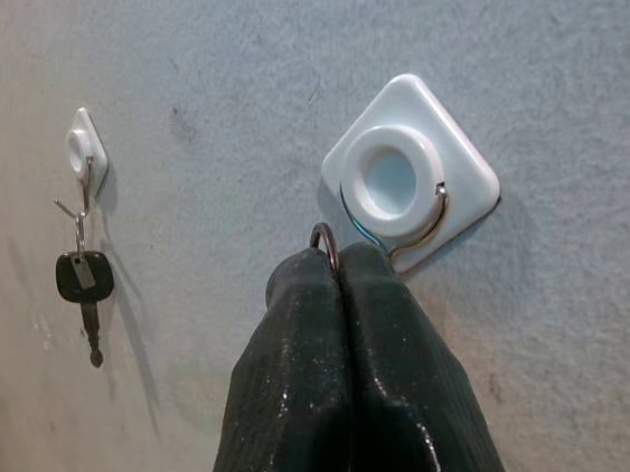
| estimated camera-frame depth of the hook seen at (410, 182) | 12 centimetres |
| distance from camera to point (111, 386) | 34 centimetres |
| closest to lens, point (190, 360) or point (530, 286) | Point (530, 286) |
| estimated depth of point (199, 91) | 19 centimetres |
